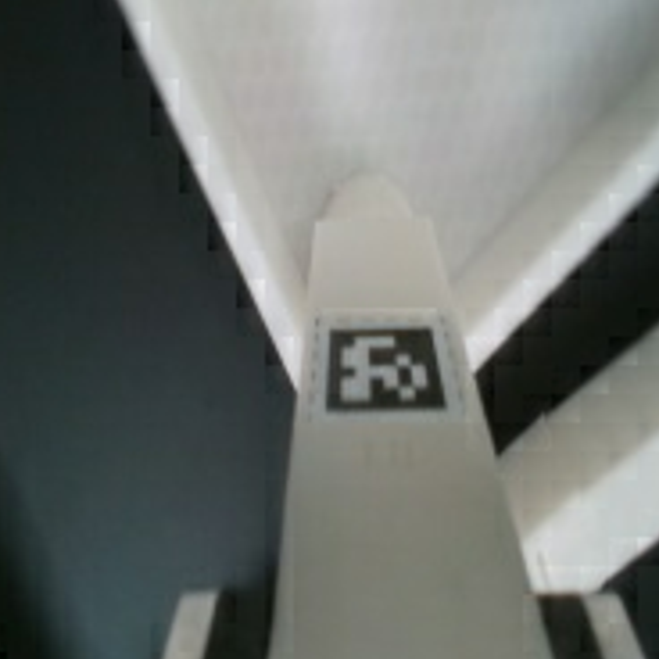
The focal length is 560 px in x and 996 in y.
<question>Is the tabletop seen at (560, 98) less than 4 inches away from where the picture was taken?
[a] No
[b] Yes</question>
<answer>[a]</answer>
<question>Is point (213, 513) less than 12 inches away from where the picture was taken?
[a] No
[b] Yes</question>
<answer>[b]</answer>
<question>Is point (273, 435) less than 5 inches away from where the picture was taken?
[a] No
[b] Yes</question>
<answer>[a]</answer>
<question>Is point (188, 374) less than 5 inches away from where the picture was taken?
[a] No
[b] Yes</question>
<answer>[a]</answer>
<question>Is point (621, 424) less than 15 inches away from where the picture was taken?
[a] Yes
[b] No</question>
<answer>[a]</answer>
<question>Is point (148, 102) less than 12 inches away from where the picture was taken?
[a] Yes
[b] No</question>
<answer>[a]</answer>
